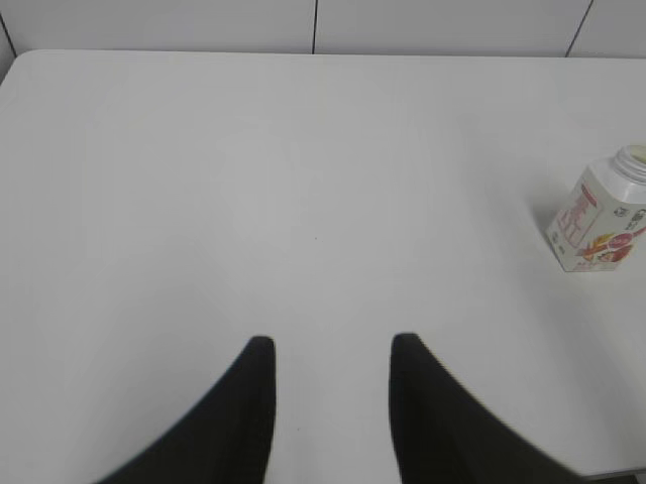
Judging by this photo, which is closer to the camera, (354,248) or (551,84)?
(354,248)

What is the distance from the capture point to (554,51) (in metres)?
0.743

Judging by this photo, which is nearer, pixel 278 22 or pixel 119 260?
pixel 119 260

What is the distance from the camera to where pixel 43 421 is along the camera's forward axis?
336mm

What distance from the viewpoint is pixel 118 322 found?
39.1 centimetres

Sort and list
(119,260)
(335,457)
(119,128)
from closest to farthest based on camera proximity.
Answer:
(335,457) → (119,260) → (119,128)

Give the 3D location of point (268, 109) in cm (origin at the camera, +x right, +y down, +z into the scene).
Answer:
(-6.6, -14.2, 60.5)

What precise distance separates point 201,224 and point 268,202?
70mm

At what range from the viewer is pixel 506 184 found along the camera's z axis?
1.766 ft

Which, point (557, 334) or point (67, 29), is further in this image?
point (67, 29)

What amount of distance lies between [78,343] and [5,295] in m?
0.082

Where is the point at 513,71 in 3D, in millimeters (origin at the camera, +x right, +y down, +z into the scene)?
(269, -219, 708)

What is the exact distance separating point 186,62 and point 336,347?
464 millimetres

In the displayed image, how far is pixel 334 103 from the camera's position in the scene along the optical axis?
62.5 cm

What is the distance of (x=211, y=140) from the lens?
0.556 m

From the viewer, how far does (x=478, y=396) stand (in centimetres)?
36.7

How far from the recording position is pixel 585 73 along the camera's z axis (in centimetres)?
71.7

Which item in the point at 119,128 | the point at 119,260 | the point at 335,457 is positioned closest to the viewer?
the point at 335,457

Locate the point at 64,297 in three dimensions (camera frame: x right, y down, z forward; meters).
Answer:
(-0.209, 0.059, 0.405)

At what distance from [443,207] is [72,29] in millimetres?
536

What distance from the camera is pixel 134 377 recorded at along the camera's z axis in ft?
1.184

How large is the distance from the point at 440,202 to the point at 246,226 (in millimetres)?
199

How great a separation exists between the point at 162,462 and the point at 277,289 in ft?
1.137
